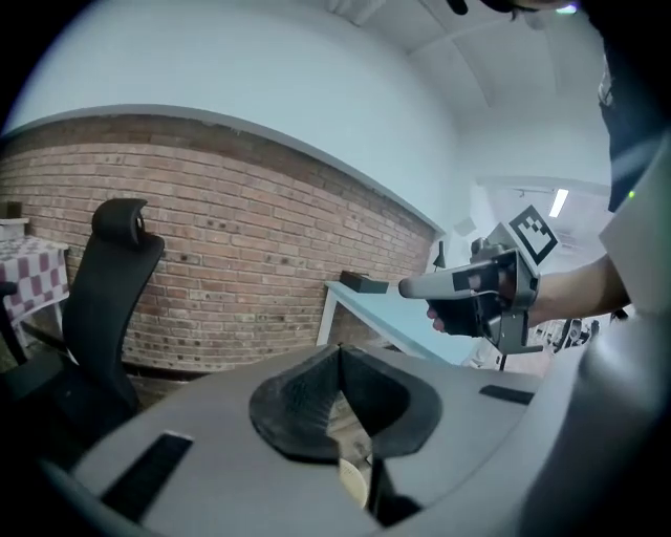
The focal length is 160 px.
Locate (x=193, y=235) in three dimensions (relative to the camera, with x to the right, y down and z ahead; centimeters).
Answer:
(-68.4, -14.3, 59.1)

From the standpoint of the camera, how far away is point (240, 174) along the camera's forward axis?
25.27 inches

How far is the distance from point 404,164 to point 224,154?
1123mm

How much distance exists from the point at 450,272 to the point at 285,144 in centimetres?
89.0

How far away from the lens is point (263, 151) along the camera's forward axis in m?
0.67

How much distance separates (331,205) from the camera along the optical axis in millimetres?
934

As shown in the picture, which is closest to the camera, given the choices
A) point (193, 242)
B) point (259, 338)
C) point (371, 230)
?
point (193, 242)

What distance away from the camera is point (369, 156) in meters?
0.83

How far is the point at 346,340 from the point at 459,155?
2.46 m

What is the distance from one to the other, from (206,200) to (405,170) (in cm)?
125.0

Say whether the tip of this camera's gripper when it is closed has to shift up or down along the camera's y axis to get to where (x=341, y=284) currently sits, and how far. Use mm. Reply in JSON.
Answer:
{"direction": "down", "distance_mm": 70}

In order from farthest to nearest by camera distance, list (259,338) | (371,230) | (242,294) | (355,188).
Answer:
1. (371,230)
2. (355,188)
3. (259,338)
4. (242,294)

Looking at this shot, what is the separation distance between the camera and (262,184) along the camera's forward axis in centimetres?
70.9

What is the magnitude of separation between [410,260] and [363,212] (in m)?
0.75

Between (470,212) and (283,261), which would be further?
(470,212)

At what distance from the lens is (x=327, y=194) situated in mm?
903

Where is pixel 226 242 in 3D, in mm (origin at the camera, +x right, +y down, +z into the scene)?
(-546, -112, 684)

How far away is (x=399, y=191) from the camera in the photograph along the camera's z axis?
102.1cm

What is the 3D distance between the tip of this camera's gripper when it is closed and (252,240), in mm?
799

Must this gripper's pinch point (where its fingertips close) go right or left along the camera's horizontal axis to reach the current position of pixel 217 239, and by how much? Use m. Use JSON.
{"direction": "left", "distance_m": 0.593}

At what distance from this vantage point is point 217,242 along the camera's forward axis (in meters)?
0.66

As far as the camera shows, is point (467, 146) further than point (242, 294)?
Yes

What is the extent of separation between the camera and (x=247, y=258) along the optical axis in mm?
754

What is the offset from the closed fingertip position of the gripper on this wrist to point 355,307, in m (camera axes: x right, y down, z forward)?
(0.078, 0.150, 0.635)

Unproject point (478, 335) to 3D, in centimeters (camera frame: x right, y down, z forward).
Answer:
(18.4, 9.1, 15.8)

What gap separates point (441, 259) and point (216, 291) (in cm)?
166.4
